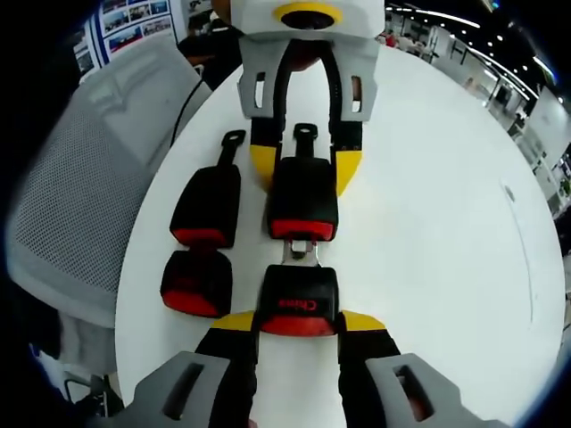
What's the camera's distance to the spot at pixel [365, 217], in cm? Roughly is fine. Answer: 16 centimetres
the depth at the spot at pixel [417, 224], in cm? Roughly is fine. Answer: 16 centimetres
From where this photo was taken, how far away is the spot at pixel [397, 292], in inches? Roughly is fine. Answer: 5 inches
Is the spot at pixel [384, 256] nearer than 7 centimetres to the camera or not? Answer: No
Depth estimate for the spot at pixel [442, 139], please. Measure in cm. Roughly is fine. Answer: 23 centimetres
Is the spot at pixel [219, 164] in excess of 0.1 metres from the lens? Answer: Yes
